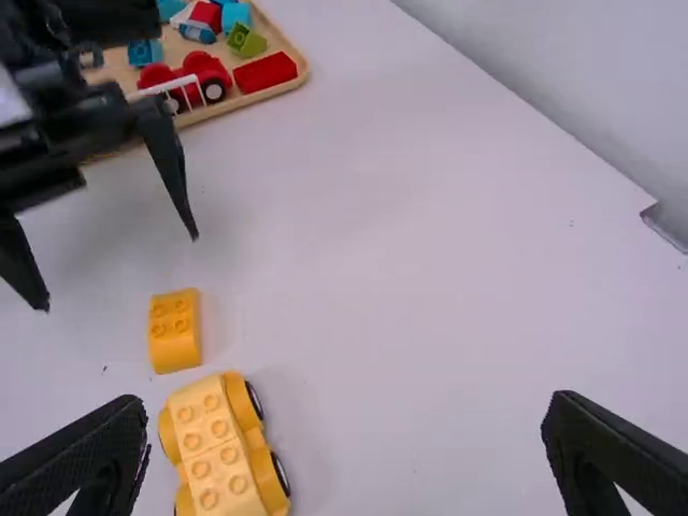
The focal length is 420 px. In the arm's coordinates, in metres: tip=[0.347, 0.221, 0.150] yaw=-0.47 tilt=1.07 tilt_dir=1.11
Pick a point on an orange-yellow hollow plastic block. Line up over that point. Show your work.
Orange-yellow hollow plastic block: at (175, 349)
Where the gripper would land: (357, 507)
Offset right in the image ≈ -0.123 m
Offset up in the image ≈ 0.094 m
Image right, in the arm's axes = (cos(yaw), sin(yaw)) = (cos(-0.47), sin(-0.47)) = (0.892, -0.453)
Image up, in the arm's axes = (-sin(yaw), cos(yaw)) = (0.453, 0.892)
Move = offset right × image right + offset up × image up = -0.123 × (0.892, -0.453) + 0.094 × (0.453, 0.892) = (-0.067, 0.140) m
New position = tip + move = (0.347, 0.221) + (-0.067, 0.140) = (0.280, 0.361) m
Length of the move = √((-0.067)² + 0.140²) = 0.155 m
Lined up before moving (within 0.02 m)? 0.155 ≥ 0.02, so no
